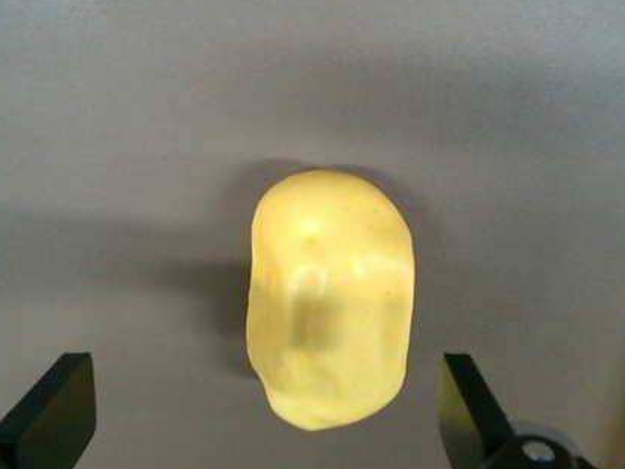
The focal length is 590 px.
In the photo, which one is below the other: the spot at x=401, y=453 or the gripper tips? In the photo, the spot at x=401, y=453 is below the gripper tips.
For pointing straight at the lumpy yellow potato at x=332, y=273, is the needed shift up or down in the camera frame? Move up in the image.
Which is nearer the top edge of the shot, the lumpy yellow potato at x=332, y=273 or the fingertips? The lumpy yellow potato at x=332, y=273 is nearer the top of the shot than the fingertips.
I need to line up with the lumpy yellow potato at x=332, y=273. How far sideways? Close to 1.8cm to the right.
